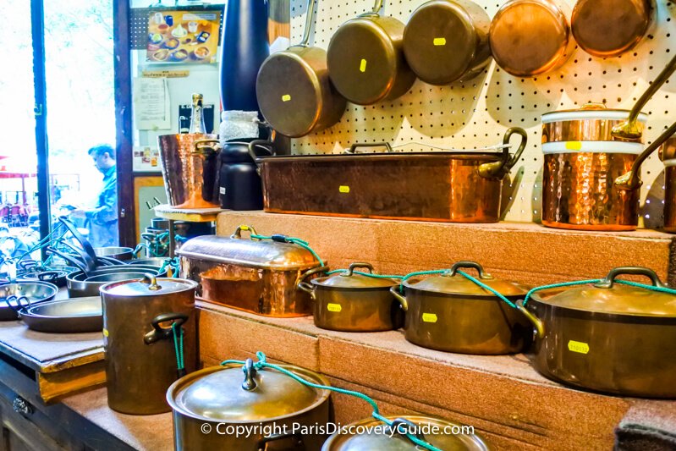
Question: closest to cam between the copper casserole dish at x=250, y=272 and the copper lid at x=243, y=399? Tell me briefly.
Answer: The copper lid is closest.

Question: Could you estimate how far the hammered copper pot at x=189, y=171 is from the camera, in cm? Tell me briefly.
Answer: About 189cm.

Question: Could you estimate how far the point at x=634, y=376 is from the camera, in cm? Tell me briefly.
Answer: I'd say 107cm.

Question: what is distance of the copper lidded pot with green cord at x=464, y=312 to the camera
Give it in cm. Tell me briefly.
Answer: Its depth is about 125cm.

Question: Tell me the distance from the viewpoint to the dark cylindrical container at x=146, y=341. Give it in cm. Tell me briefly.
Answer: I'd estimate 146cm.

